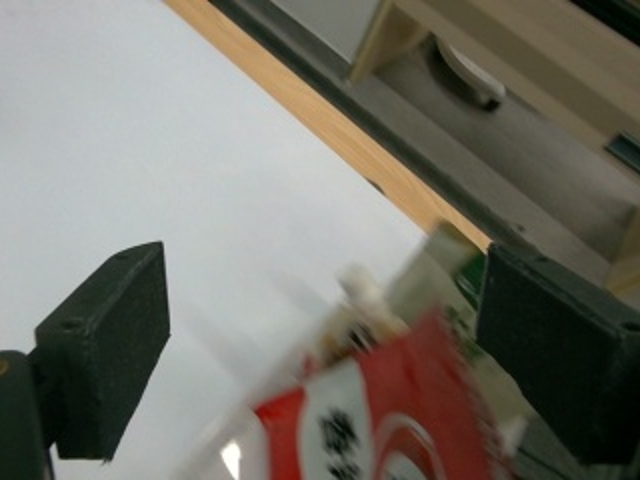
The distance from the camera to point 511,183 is 64.2 inches.
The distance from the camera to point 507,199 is 61.8 inches.
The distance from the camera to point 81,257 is 13.6 inches.
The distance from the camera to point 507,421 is 11.7 inches.
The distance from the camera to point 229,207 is 16.6 inches.
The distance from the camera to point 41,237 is 13.4 inches.
